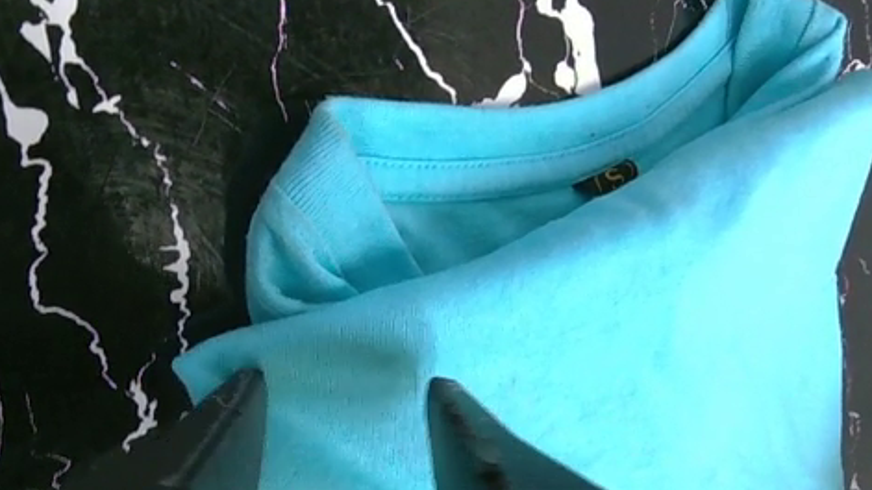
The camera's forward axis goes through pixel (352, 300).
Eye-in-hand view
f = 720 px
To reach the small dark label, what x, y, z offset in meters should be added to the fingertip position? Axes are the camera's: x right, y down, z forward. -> (0.076, -0.054, 0.049)
